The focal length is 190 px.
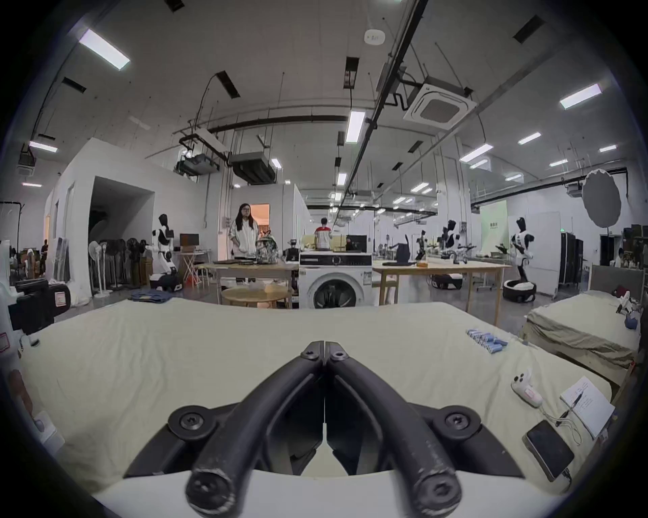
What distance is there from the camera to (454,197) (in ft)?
18.10

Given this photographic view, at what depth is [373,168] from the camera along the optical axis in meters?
8.72

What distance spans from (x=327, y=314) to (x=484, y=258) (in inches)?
178.28

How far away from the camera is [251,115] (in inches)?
176.07

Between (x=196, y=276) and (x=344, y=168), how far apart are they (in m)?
8.18

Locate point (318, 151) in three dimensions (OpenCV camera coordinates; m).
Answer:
(-0.246, -4.803, 7.688)

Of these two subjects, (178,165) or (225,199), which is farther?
(225,199)

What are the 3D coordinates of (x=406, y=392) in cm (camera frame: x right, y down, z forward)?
(19.7, 32.1, 36.1)

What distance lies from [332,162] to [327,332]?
938.0cm

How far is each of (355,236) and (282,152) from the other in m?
5.01

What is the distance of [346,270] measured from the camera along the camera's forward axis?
150.7cm

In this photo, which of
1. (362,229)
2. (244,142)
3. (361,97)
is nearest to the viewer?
(361,97)

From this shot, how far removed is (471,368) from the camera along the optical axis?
1.280 feet

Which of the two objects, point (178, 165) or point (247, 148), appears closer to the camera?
point (178, 165)

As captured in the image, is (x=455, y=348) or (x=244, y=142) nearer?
(x=455, y=348)

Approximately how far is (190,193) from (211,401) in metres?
6.70

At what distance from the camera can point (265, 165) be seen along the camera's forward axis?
17.259 feet

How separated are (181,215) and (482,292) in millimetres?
8206

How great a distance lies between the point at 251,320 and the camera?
828mm

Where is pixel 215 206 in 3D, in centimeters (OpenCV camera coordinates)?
(-357.1, -173.7, 555.2)

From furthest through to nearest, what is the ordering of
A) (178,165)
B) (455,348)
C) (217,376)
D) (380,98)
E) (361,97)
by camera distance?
(178,165)
(361,97)
(380,98)
(455,348)
(217,376)

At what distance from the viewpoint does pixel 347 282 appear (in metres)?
1.53

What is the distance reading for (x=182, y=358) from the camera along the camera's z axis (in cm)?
43.7
